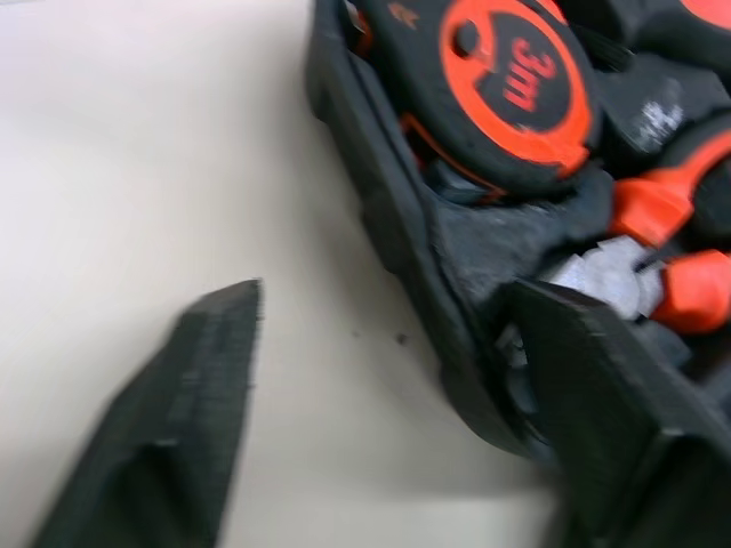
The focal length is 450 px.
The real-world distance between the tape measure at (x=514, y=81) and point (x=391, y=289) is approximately 5.9 cm.
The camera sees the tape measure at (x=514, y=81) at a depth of 10.7 cm.
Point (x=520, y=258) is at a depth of 10.6 cm.
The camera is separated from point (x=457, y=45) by 10.1 cm.
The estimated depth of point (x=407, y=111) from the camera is 10.0 cm.
